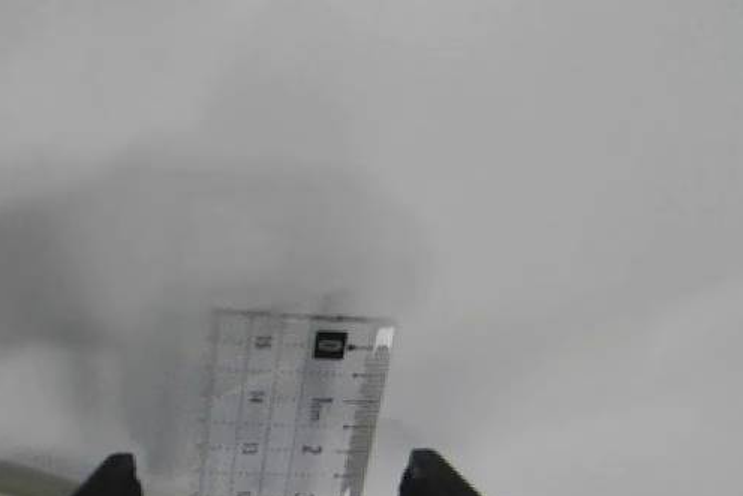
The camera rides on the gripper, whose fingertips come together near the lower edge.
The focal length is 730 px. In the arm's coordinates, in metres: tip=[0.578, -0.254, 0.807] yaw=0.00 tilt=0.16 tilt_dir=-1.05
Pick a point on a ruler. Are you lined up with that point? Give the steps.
Ruler: at (295, 381)
Spot straight below the gripper: (263, 445)
Offset right in the image: about 0.005 m
Offset up in the image: about 0.012 m
Image right, in the arm's axes = (cos(yaw), sin(yaw)) = (cos(0.00), sin(0.00)) = (1.000, 0.000)
Image up, in the arm's axes = (-sin(yaw), cos(yaw)) = (0.000, 1.000)
Move = offset right * image right + offset up * image up = 0.005 * (1.000, 0.000) + 0.012 * (0.000, 1.000) = (0.005, 0.012) m
Target = tip + move = (0.578, -0.254) + (0.005, 0.012) = (0.583, -0.242) m
Distance to move = sqrt(0.005^2 + 0.012^2) = 0.013 m
Lined up (within 0.02 m)? 0.013 < 0.02, so yes
